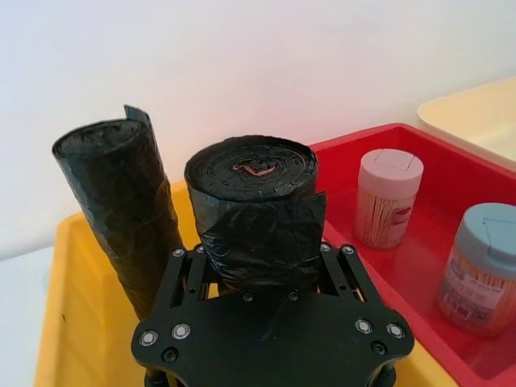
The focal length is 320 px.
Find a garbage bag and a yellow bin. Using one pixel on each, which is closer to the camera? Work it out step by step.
Garbage bag: at (259, 210), depth ≈ 11.1 cm
Yellow bin: at (90, 318), depth ≈ 22.5 cm
Depths: 11.1 < 22.5
Closer: garbage bag
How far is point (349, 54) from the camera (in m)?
0.363
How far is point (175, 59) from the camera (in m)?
0.293
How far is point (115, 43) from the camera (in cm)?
26.9
